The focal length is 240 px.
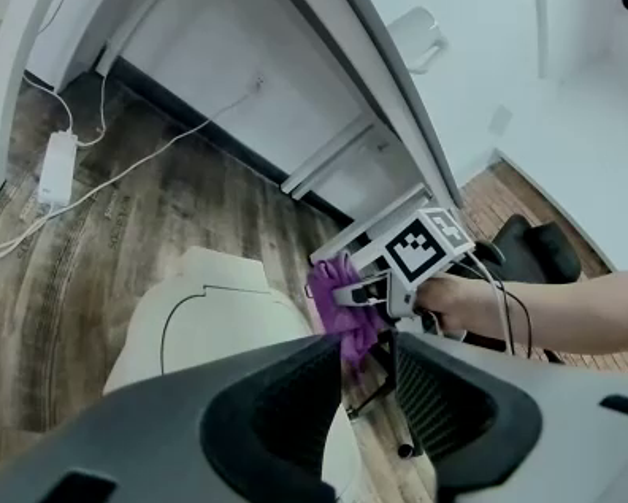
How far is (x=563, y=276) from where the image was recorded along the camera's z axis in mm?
732

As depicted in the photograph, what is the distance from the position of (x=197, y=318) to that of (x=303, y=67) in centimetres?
116.4

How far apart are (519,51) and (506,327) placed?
195.9 centimetres

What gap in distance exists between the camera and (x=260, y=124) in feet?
3.764

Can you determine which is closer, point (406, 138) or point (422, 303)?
point (422, 303)

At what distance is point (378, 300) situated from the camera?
0.288m

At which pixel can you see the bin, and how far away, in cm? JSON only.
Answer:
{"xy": [200, 313], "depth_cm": 22.4}

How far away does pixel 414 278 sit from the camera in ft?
0.777

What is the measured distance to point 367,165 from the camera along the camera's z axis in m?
1.511

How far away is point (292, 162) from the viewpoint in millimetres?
1395

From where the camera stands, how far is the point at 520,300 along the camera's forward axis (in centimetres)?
19.2

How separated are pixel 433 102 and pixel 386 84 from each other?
3.822 ft

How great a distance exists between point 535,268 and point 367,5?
4.009ft

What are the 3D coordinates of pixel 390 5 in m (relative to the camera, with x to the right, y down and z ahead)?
(0.292, -1.112, 0.718)

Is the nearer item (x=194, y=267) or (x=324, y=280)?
(x=194, y=267)

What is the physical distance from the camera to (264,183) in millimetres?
1363

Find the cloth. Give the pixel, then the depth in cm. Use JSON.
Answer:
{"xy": [343, 314], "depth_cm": 33.9}

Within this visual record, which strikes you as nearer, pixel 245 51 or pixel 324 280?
pixel 324 280

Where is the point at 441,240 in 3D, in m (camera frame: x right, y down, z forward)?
(0.128, -0.009, 0.220)
